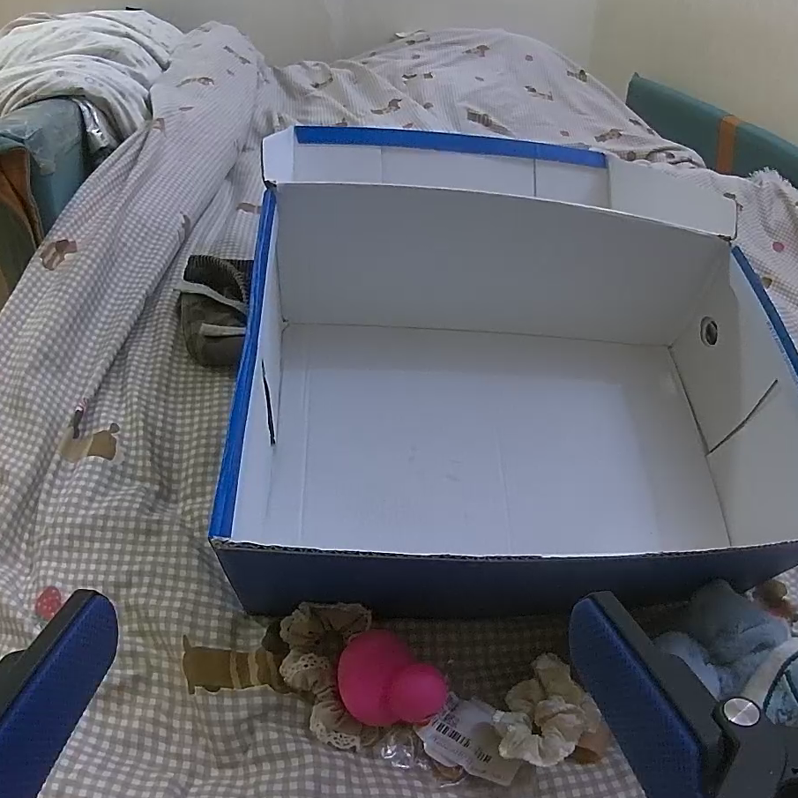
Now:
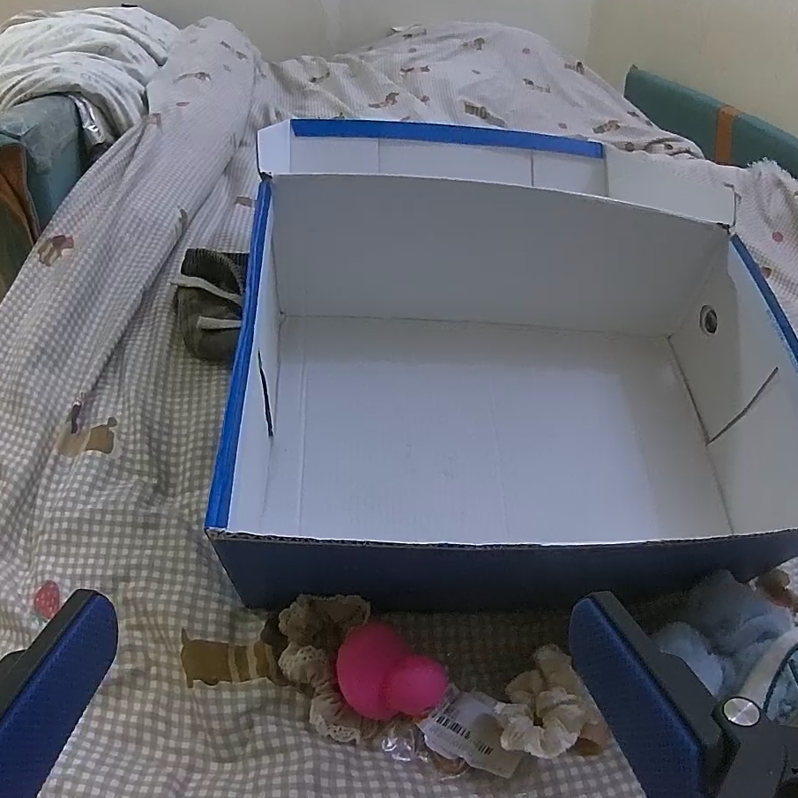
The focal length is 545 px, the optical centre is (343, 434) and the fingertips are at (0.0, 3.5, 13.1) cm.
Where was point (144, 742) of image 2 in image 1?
[145, 747]
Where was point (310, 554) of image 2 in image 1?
[314, 564]
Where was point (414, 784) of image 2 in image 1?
[414, 791]
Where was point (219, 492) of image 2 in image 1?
[223, 501]
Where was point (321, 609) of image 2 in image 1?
[323, 617]
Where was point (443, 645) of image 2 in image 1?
[445, 653]
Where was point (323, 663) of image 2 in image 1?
[325, 670]
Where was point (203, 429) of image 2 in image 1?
[205, 436]
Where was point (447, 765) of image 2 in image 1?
[446, 773]
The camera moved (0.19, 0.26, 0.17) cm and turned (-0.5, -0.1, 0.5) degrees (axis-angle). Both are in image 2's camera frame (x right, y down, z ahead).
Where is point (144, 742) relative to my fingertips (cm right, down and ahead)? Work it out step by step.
Same point in image 1: (145, 747)
Lens distortion: too large to triangulate
Depth by eye ≈ 22.2 cm
Right of the camera ≈ -9.7 cm
Down from the camera ≈ 15.0 cm
Offset = (right, down, depth) - fingertips = (-9.7, 15.0, 22.2) - (0.0, 3.5, 13.1) = (-9.7, 11.5, 9.1) cm
Between the fingers? no
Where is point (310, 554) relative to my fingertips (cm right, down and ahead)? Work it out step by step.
Same point in image 1: (314, 564)
Lens distortion: small
Corrected for the turn = (314, 564) rotated by (0.5, 0.1, -0.5) degrees = (316, 559)
Shift in x = 316 - 310 = 6 px, too small to triangulate
Depth by eye ≈ 19.6 cm
Right of the camera = (x - centre x) × depth / focal length = (310 - 343) × 19.6 / 545 = -1.2 cm
Down from the camera = (y - centre y) × depth / focal length = (554 - 434) × 19.6 / 545 = 4.3 cm
Offset = (right, down, depth) - fingertips = (-1.2, 4.3, 19.6) - (0.0, 3.5, 13.1) = (-1.2, 0.8, 6.5) cm
Between the fingers? no
